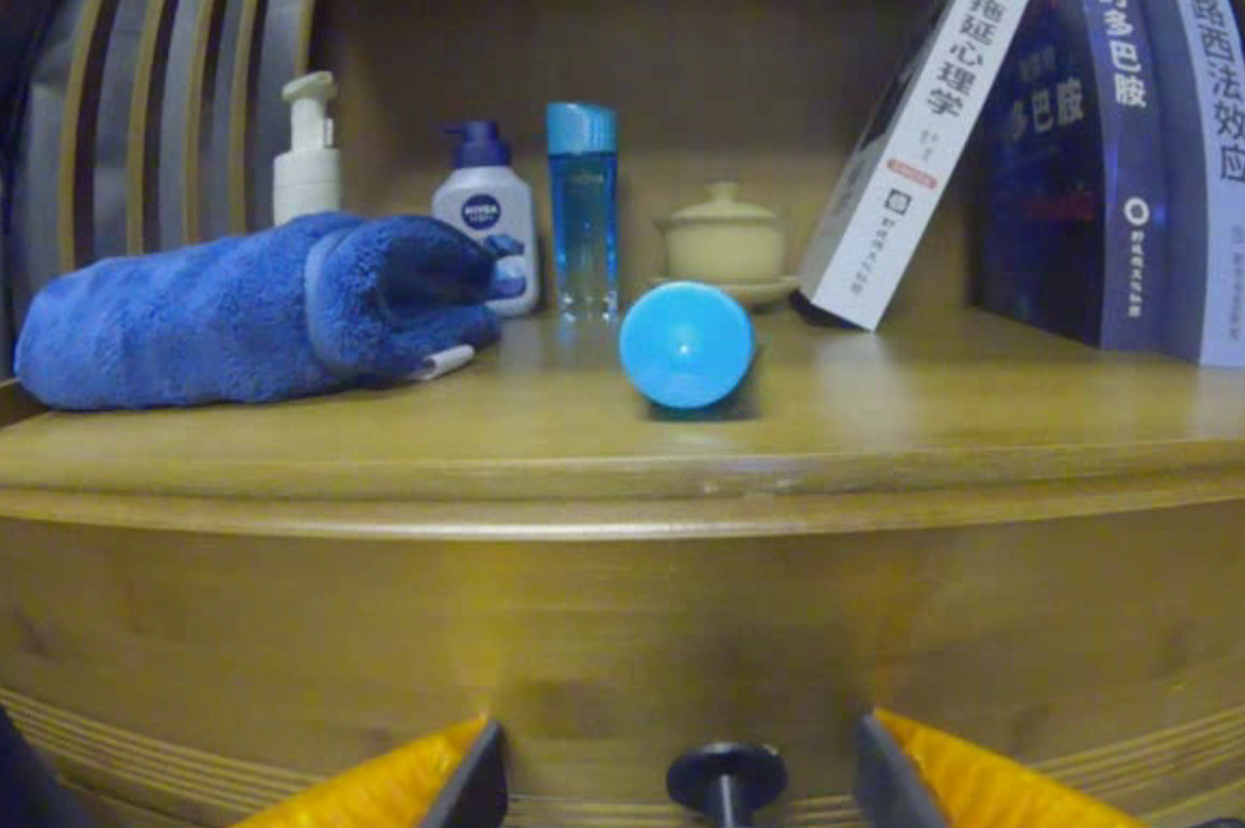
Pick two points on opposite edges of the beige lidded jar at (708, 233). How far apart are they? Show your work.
Real size ≈ 6.6 cm
Endpoints: (661, 233), (784, 233)
Apparent size = 784 - 661 = 123 px
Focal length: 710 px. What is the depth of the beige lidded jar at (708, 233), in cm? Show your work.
Depth = focal length × real size / apparent size = 710 × 6.6 / 123 = 38.1 cm
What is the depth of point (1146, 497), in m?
0.134
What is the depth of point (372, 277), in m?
0.189
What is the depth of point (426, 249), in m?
0.229
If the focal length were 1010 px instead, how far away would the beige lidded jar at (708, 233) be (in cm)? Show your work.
Depth = focal length × real size / apparent size = 1010 × 6.6 / 123 = 54.2 cm
